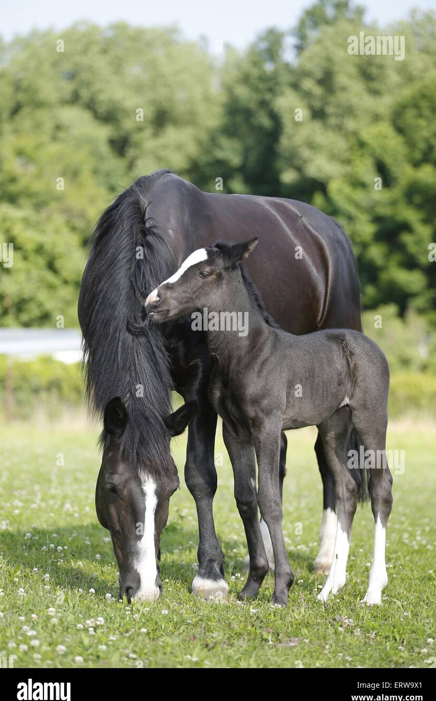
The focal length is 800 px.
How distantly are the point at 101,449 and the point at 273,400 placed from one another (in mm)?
1247

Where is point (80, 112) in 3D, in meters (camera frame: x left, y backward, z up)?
(8.21, -47.43, 14.18)

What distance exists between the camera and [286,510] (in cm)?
1122

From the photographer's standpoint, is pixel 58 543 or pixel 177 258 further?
pixel 58 543

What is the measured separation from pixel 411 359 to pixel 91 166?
21.2 meters

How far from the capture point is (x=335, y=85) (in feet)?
143

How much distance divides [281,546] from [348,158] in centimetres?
4044

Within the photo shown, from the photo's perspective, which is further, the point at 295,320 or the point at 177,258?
the point at 295,320

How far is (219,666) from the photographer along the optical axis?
4253 millimetres

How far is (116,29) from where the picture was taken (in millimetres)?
54079

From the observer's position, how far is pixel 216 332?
5.60 m

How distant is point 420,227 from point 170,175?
3403cm

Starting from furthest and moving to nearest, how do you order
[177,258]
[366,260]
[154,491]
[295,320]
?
[366,260]
[295,320]
[177,258]
[154,491]

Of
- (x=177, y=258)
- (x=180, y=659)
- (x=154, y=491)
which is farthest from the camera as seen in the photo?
(x=177, y=258)

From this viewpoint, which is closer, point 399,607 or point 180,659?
point 180,659

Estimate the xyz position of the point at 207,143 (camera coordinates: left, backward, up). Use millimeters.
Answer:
(607, -47979, 12494)

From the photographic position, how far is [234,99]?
157 feet

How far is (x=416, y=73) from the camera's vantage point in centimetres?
4488

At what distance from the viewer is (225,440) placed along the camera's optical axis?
600 centimetres

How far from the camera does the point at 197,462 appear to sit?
19.7 feet

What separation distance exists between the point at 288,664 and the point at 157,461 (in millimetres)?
1448

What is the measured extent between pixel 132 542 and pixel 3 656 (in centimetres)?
113

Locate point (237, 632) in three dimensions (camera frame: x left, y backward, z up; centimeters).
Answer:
(-12, -483, -170)
